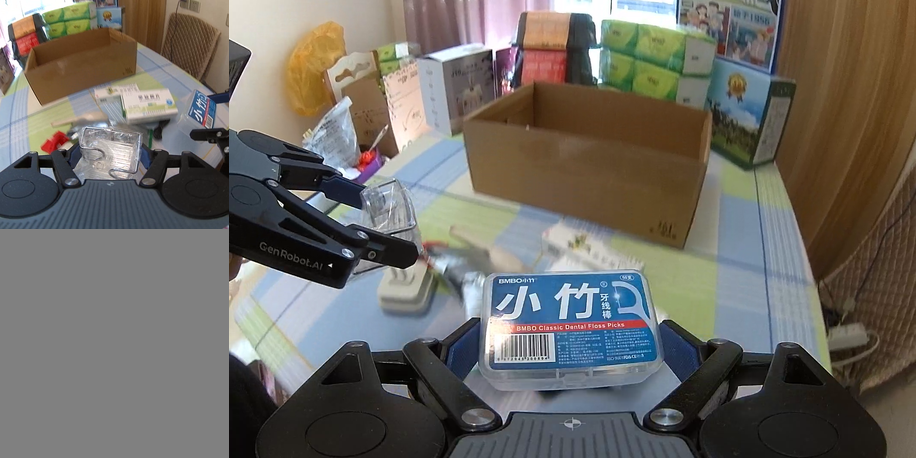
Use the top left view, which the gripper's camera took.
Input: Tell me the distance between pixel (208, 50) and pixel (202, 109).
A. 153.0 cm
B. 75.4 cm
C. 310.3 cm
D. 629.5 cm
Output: B
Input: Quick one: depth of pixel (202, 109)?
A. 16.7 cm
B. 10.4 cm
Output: A
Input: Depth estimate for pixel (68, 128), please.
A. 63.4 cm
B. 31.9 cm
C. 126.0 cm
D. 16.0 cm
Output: B
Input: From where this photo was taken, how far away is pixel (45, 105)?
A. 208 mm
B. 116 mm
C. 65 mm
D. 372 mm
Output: D
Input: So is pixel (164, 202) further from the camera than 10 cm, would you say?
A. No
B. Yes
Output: A
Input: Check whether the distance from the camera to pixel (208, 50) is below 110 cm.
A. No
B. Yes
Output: B
